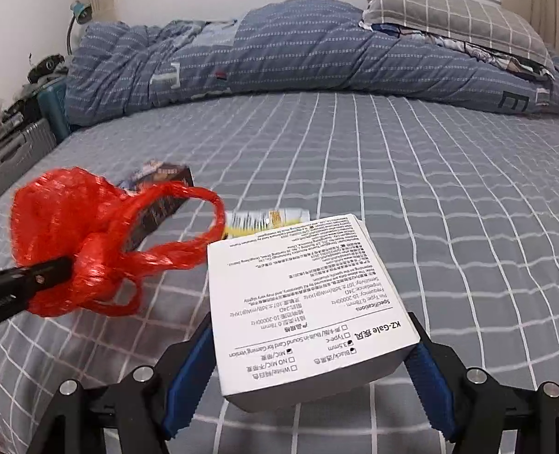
Comparing the spot at pixel [482, 392] with the spot at pixel [353, 198], the nearer to the camera is the spot at pixel [482, 392].
Comparing the spot at pixel [469, 243] with the spot at pixel [126, 190], the nearer to the camera is the spot at pixel [469, 243].
Comparing the spot at pixel [230, 215] with the spot at pixel [131, 221], the nearer to the camera is the spot at pixel [131, 221].
Measured in 3D, the distance from the spot at pixel [469, 243] to the spot at pixel [126, 190] is 404 millimetres.
The distance between the lens and the spot at pixel [444, 196] is 319 millimetres.
